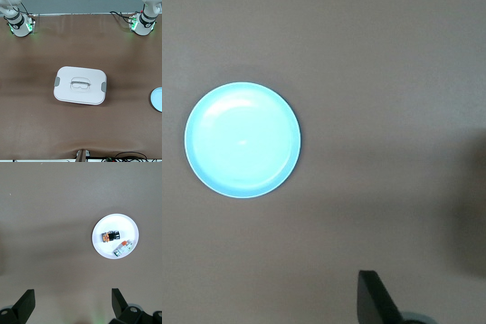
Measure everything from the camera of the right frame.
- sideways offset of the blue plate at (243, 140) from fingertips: 4.5 cm left
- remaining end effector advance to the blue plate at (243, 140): 41.8 cm
